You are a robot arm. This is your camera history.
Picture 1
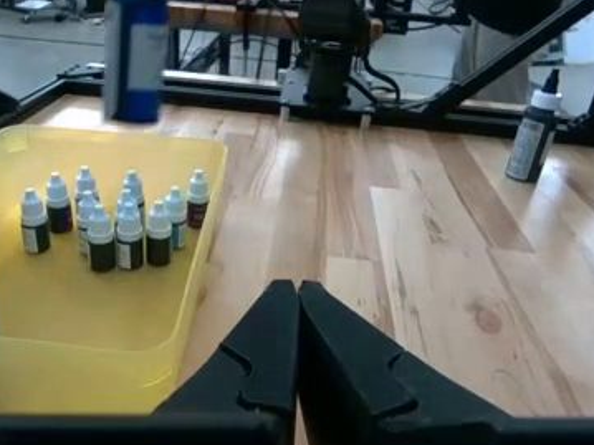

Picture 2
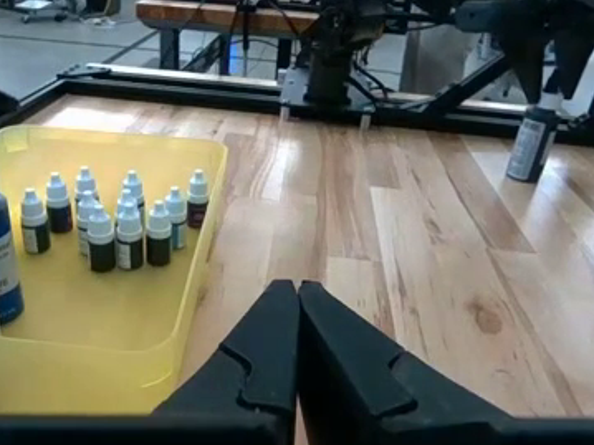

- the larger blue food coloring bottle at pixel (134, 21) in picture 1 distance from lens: 288 mm
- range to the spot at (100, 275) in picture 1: 368 mm
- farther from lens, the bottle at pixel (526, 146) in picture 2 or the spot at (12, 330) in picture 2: the bottle at pixel (526, 146) in picture 2
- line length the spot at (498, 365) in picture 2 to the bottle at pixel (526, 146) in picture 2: 329 mm
